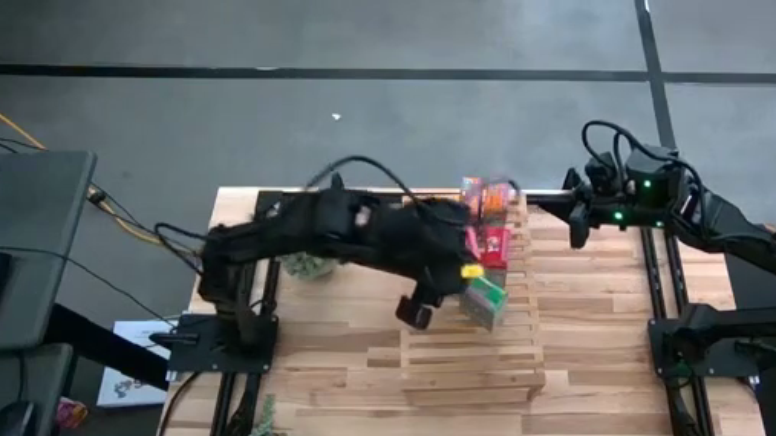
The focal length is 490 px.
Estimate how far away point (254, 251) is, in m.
0.592
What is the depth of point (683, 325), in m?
0.912
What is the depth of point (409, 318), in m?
0.670
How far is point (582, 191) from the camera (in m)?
0.790
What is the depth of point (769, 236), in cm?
67.3
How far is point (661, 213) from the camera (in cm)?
71.4
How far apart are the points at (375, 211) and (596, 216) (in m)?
0.373
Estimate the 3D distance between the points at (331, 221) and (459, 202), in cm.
19.0
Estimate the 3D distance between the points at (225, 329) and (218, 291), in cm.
25.0
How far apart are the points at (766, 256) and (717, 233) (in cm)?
7.3
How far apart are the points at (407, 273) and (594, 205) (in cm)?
32.4
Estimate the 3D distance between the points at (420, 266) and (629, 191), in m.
0.351
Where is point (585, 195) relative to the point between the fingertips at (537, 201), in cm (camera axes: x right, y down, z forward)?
7.1, -0.5, -3.2
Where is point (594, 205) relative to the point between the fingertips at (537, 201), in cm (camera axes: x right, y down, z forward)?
7.6, 1.7, -6.8
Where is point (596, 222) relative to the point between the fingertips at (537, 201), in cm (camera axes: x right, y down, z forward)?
8.3, 4.2, -5.2
